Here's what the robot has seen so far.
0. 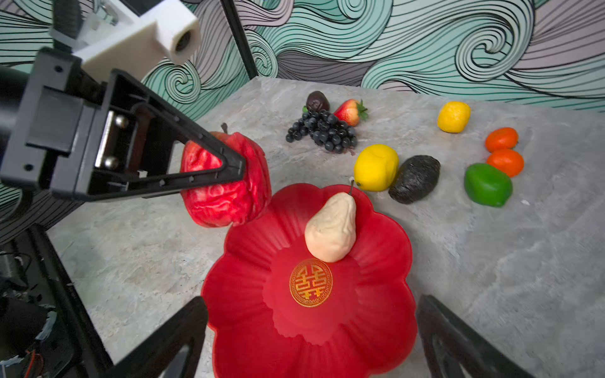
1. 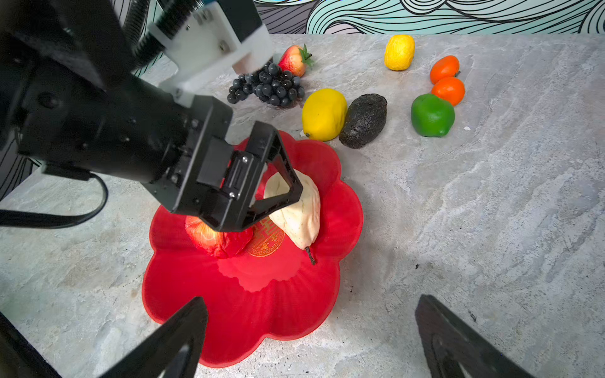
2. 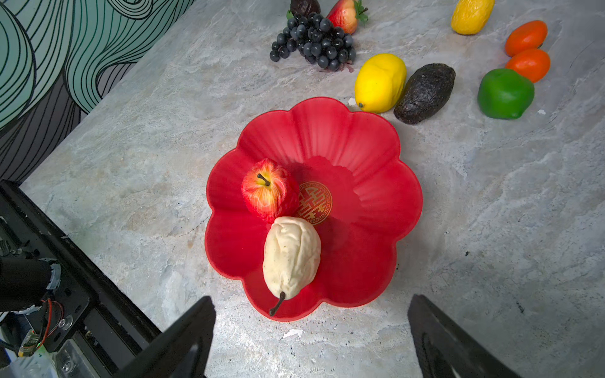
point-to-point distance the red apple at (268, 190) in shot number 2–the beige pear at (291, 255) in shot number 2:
2.9 in
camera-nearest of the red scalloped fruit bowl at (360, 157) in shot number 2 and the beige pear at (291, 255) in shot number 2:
the beige pear
